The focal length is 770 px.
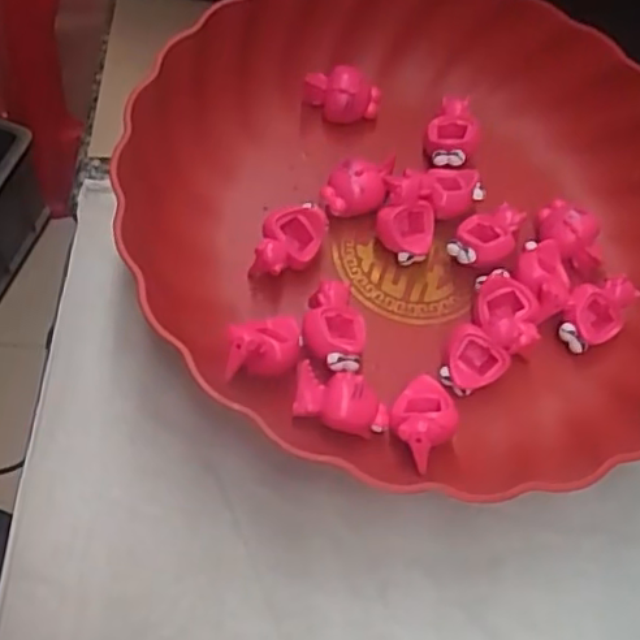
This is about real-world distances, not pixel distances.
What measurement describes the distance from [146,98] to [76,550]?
0.562ft

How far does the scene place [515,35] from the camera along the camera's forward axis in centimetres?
36.5

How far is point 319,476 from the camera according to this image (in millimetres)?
286

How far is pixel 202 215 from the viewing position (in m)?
0.330

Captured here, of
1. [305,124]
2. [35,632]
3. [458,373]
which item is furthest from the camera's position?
[305,124]

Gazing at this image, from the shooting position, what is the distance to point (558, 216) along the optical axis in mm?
340

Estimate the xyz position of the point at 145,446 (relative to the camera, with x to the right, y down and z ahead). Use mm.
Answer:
(-65, 47, 282)

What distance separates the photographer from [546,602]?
0.897 feet

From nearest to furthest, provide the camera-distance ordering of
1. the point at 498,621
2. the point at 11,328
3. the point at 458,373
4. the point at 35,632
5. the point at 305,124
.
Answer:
the point at 35,632, the point at 498,621, the point at 458,373, the point at 305,124, the point at 11,328

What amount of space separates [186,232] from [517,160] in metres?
0.170

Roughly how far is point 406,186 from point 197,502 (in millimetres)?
153

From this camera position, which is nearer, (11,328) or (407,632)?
(407,632)

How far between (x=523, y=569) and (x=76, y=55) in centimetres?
149.5

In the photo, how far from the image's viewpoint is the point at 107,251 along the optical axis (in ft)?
1.034

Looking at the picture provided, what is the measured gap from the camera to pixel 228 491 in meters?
0.279

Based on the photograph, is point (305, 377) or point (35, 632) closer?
point (35, 632)

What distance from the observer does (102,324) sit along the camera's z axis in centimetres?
30.3

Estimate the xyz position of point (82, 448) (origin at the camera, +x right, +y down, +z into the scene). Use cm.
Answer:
(-8.6, 4.7, 27.8)

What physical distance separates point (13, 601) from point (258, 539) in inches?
3.20

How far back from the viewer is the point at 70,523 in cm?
26.1

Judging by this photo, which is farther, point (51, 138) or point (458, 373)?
point (51, 138)

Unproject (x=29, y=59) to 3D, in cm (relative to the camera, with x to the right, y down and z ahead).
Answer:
(-41.5, -37.2, 109.7)

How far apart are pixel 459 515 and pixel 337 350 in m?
0.077
